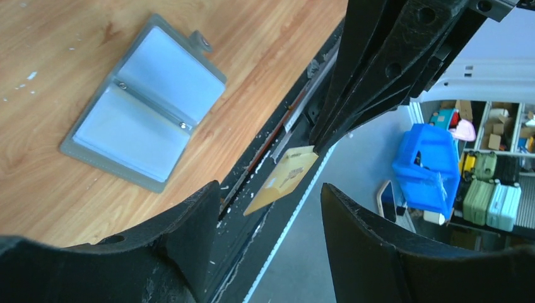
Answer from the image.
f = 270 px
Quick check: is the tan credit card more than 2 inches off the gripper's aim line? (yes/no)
No.
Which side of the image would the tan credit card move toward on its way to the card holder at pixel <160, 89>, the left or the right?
Left.
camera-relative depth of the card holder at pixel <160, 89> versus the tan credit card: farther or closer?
Farther.
